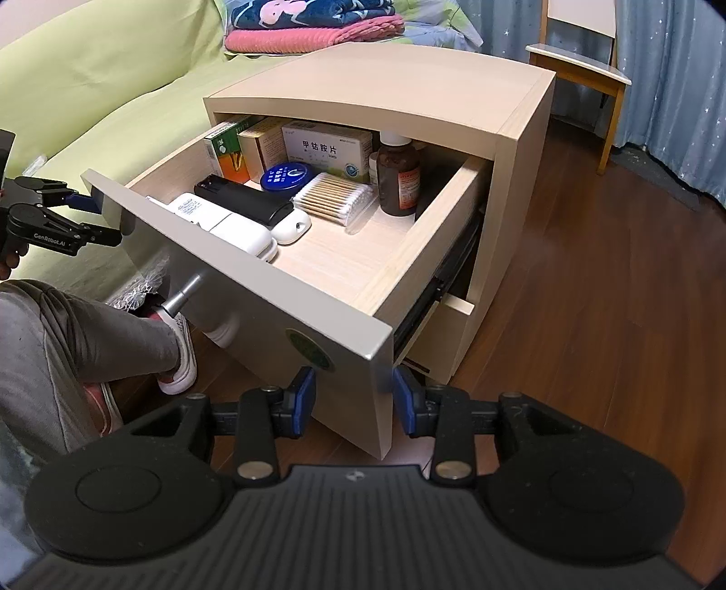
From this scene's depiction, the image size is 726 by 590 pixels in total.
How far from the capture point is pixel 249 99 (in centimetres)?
33.1

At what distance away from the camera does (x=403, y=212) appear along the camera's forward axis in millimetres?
330

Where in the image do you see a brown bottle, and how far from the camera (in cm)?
(399, 179), 30.1 cm

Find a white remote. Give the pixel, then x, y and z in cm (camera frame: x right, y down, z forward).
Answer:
[222,222], at (-12.9, -6.2, 31.0)

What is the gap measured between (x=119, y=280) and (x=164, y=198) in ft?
0.998

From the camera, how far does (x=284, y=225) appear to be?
322 millimetres

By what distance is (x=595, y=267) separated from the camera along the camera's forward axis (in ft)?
2.417

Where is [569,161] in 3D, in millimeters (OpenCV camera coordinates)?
(834, -487, 1074)

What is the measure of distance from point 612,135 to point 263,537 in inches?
54.20

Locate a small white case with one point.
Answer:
(292, 227)

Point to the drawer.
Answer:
(435, 236)

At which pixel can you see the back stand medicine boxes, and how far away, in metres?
(331, 147), 0.337 metres

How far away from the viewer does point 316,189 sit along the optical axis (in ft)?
1.152

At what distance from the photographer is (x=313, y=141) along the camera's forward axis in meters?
0.346

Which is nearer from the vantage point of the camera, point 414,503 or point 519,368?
point 414,503

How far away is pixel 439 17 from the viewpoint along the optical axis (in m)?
1.061

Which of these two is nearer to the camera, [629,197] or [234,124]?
[234,124]

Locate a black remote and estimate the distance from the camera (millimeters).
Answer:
[247, 199], 336 millimeters

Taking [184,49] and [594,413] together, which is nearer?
[594,413]

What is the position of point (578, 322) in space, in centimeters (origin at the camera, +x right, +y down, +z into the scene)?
(50.2, 8.0, 64.5)

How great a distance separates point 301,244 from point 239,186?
0.359ft

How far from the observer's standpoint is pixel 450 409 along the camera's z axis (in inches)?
3.14

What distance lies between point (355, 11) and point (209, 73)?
45.5cm
